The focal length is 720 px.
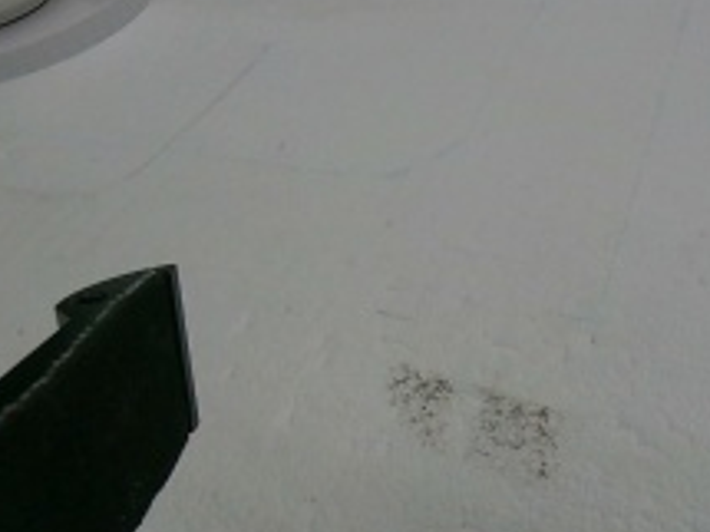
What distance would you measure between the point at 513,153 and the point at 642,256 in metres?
0.07

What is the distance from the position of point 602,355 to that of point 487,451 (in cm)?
4.4

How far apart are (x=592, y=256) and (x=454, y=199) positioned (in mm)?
58

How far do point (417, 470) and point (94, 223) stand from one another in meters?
0.18

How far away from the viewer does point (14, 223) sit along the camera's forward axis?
31.4 centimetres

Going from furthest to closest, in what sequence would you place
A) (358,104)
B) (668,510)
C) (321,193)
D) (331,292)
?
1. (358,104)
2. (321,193)
3. (331,292)
4. (668,510)

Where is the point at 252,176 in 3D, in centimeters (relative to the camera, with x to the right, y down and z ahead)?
(-4.0, -3.6, 30.1)

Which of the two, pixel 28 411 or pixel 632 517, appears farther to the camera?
pixel 632 517

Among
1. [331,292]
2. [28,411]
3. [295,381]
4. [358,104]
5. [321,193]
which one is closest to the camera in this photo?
[28,411]

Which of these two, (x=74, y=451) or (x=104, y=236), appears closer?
(x=74, y=451)

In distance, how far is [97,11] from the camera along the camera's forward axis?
1.421 feet

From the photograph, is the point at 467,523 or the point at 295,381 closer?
the point at 467,523

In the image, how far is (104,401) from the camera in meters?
0.08

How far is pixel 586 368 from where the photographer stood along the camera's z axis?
0.20m

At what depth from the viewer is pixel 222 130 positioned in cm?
33.1

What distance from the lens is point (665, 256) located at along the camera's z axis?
21.9 centimetres

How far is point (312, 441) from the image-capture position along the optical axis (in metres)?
0.20

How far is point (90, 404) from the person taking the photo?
7.6 centimetres

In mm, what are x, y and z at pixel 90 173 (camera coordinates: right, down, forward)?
(-113, -40, 329)

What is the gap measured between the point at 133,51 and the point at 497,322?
0.29 m

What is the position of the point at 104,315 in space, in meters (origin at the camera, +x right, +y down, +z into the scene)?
(-0.026, 0.005, 0.081)

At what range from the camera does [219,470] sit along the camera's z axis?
201 mm
